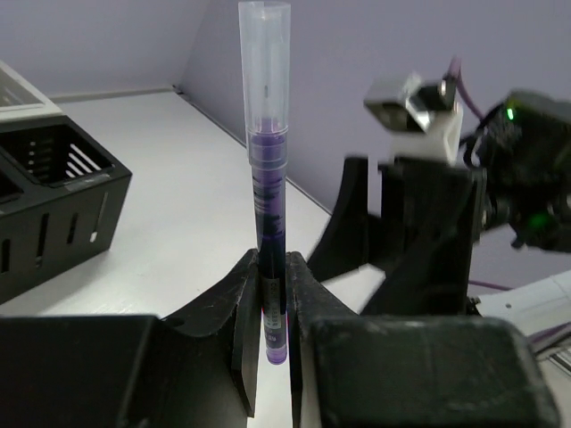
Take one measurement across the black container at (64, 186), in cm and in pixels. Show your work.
Actual size ≈ 17.0 cm
Edges: (65, 116), (65, 270)
Apparent size = 270 - 116 = 154 px
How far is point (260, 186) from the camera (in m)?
0.110
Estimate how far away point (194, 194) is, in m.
0.603
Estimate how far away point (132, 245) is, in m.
0.464
